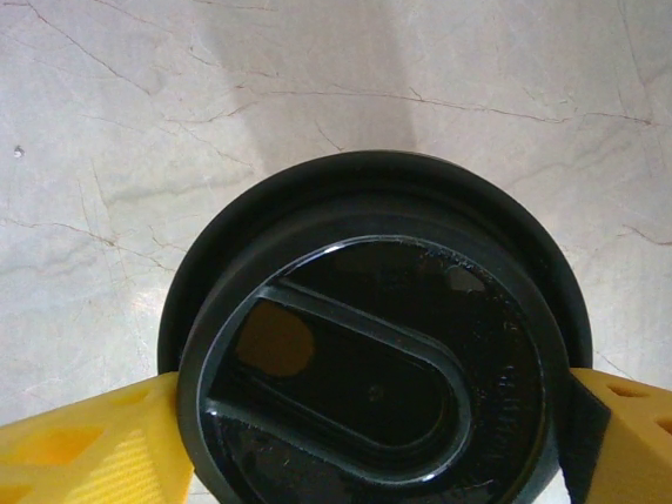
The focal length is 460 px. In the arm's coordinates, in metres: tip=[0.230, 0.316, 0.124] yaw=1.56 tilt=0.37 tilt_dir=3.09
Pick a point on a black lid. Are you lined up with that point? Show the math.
Black lid: at (367, 318)
Going straight down, the gripper lands at: (377, 397)
Error right in the image ≈ -0.002 m
Error up in the image ≈ 0.020 m
Image right, in the arm's axes = (cos(yaw), sin(yaw)) = (cos(1.56), sin(1.56)) = (0.011, 1.000)
Image up, in the arm's axes = (-sin(yaw), cos(yaw)) = (-1.000, 0.011)
Move = error right × image right + error up × image up = -0.002 × (0.011, 1.000) + 0.020 × (-1.000, 0.011) = (-0.020, -0.002) m
New position = tip + move = (0.230, 0.316) + (-0.020, -0.002) = (0.210, 0.314) m
Length of the move = √((-0.020)² + (-0.002)²) = 0.02010 m
Lined up (within 0.02 m)? 0.02010 ≥ 0.02, so no
